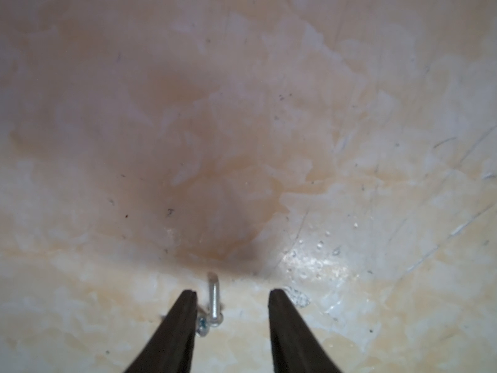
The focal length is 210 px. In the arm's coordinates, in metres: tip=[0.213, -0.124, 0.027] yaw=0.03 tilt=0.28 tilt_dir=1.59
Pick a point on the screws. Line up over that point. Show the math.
Screws: at (214, 301)
Where the gripper would land: (230, 273)
Offset right in the picture: about -0.010 m
Offset up in the picture: about -0.018 m
Picture right, in the arm's axes = (cos(yaw), sin(yaw)) = (cos(0.03), sin(0.03)) = (1.000, 0.030)
Picture up, in the arm's axes = (-sin(yaw), cos(yaw)) = (-0.030, 1.000)
Move = offset right * picture right + offset up * picture up = -0.010 * (1.000, 0.030) + (-0.018) * (-0.030, 1.000) = (-0.009, -0.018) m
Goal = tip + move = (0.213, -0.124) + (-0.009, -0.018) = (0.204, -0.142) m
Length of the move = sqrt((-0.009)^2 + (-0.018)^2) = 0.02012 m
Lined up before moving (within 0.02 m)? 0.02012 >= 0.02, so no
